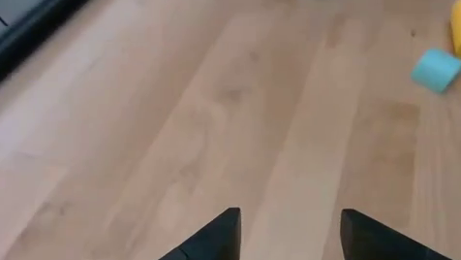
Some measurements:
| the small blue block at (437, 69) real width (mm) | 29 |
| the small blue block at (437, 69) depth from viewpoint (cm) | 25.1 |
